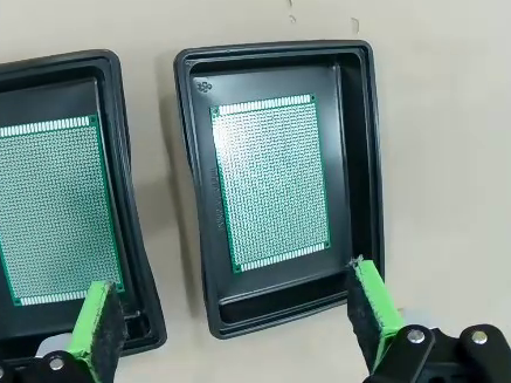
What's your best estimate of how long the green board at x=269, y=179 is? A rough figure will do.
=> roughly 0.12 m
